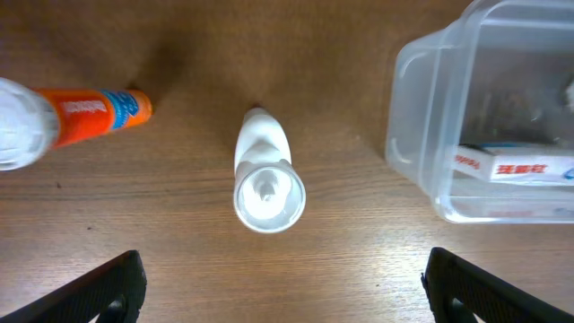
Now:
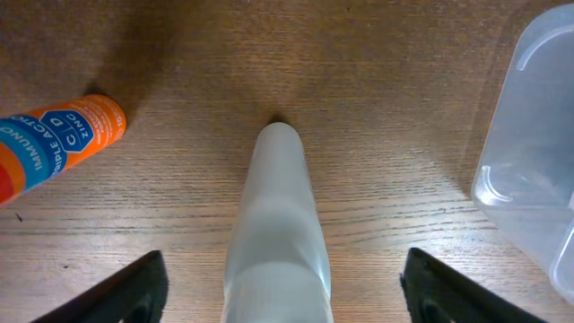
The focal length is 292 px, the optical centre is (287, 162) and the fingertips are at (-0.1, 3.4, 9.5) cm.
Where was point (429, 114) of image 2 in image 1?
[352, 105]
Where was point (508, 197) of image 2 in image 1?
[409, 160]
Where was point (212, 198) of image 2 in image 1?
[209, 166]
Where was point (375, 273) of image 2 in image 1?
[328, 224]
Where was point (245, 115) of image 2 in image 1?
[234, 104]
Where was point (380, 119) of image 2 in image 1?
[323, 108]
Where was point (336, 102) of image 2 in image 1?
[294, 97]
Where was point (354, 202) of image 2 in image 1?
[309, 167]
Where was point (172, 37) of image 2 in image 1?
[188, 54]
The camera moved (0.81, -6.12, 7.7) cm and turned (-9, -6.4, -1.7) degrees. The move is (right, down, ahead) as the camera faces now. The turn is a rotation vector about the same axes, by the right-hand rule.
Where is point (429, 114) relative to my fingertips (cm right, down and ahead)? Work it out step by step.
In image 1: (352, 105)
Lens distortion: small
Corrected for the turn = (352, 105) rotated by (9, 6.4, 1.7) degrees = (394, 55)
Parallax in y = 55 - 114 = -59 px
Pixels from centre = 55 - 162 = -107 px
Depth = (focal length · move down - pixels from centre · move ahead) / parallax = (292 · (-6.12) - (-107) · 7.7) / (-59) = (-1787.04 - (-823.9)) / (-59) = -963.14 / (-59) = 16.3 cm
Right of the camera = (x - centre x) · depth / focal length = (429 - 287) · 16.3 / 292 = 7.9 cm
Down from the camera = (y - centre y) · depth / focal length = (114 - 162) · 16.3 / 292 = -2.7 cm
From the fingertips = (right, down, depth) - fingertips = (7.9, -2.7, 16.3) - (-0.1, 3.4, 9.5) = (8.0, -6.1, 6.8) cm
If I closed now, would that point be between the fingertips? no
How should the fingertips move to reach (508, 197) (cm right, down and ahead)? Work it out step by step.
In image 1: (409, 160)
Lens distortion: small
Corrected for the turn = (409, 160) rotated by (9, 6.4, 1.7) degrees = (452, 117)
Parallax in y = 117 - 197 = -80 px
Pixels from centre = 117 - 162 = -45 px
Depth = (focal length · move down - pixels from centre · move ahead) / parallax = (292 · (-6.12) - (-45) · 7.7) / (-80) = (-1787.04 - (-346.5)) / (-80) = -1440.54 / (-80) = 18.0 cm
Right of the camera ≈ 13.8 cm
Down from the camera ≈ 2.2 cm
From the fingertips = (right, down, depth) - fingertips = (13.8, 2.2, 18.0) - (-0.1, 3.4, 9.5) = (13.9, -1.2, 8.5) cm
If I closed now, would that point be between the fingertips? no
